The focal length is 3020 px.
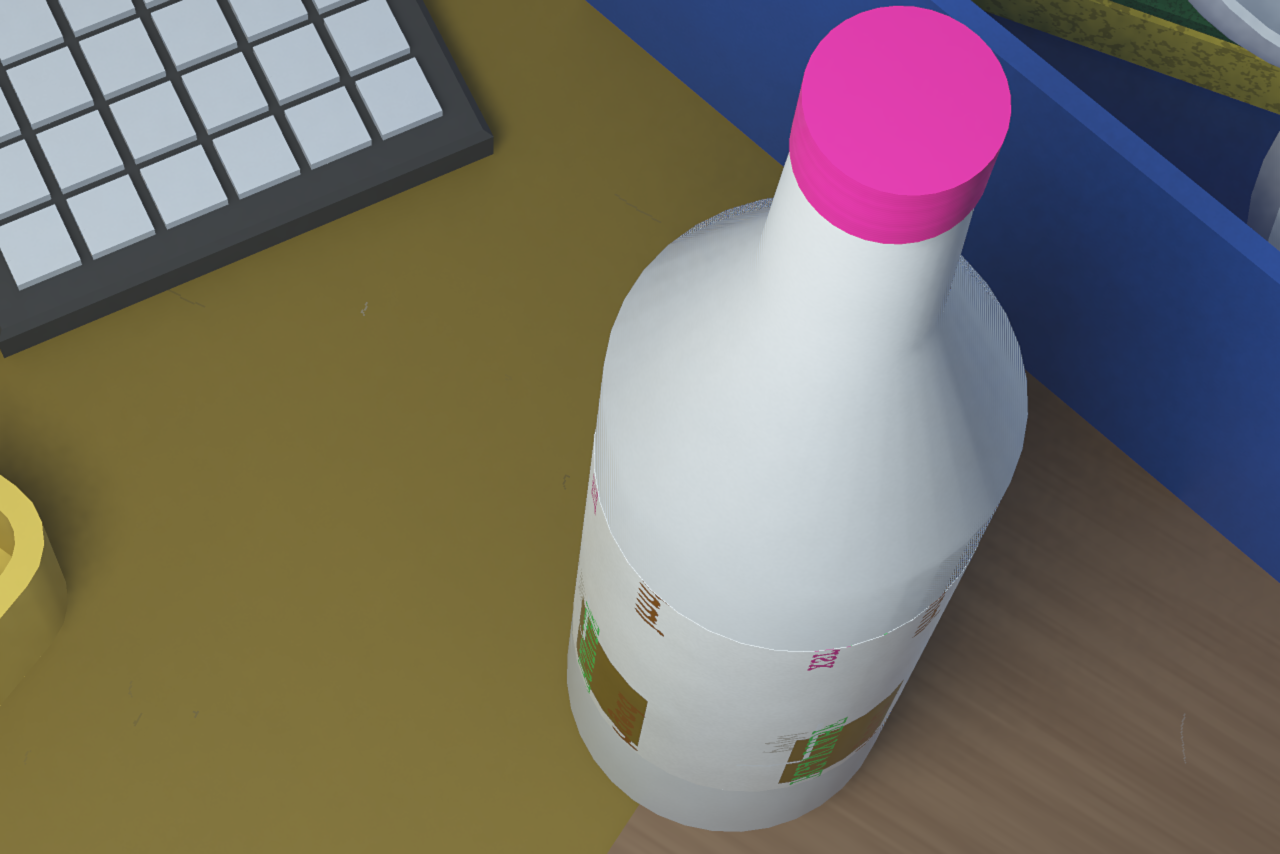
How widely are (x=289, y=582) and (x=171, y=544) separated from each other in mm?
30

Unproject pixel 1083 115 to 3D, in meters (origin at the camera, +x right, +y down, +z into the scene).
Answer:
(0.093, -0.065, 0.633)

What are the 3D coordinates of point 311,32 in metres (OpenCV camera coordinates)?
(-0.081, -0.097, 0.745)

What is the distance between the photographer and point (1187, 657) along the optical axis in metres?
0.719

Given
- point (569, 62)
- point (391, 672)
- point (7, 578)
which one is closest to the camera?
point (7, 578)

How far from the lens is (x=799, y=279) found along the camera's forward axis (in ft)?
1.524

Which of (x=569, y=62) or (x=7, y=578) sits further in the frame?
(x=569, y=62)

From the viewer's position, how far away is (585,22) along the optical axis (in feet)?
2.526

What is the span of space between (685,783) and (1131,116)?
0.719ft

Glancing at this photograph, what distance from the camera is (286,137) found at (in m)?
0.739

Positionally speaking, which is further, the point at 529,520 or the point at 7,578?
the point at 529,520

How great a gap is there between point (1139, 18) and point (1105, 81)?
2.5cm

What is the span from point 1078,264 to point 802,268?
233 millimetres

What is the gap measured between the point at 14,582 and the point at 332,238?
5.12 inches

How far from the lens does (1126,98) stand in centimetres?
76.7

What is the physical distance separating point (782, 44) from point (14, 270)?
0.623 feet

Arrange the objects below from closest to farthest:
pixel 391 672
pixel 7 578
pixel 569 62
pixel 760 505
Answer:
pixel 760 505 → pixel 7 578 → pixel 391 672 → pixel 569 62

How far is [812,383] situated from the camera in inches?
19.20

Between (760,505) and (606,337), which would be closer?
(760,505)

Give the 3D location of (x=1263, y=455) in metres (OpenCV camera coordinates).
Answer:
(0.141, 0.006, 0.684)

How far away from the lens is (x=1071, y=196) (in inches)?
25.98

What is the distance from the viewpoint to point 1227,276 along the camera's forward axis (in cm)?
63.6

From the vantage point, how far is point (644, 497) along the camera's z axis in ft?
1.729
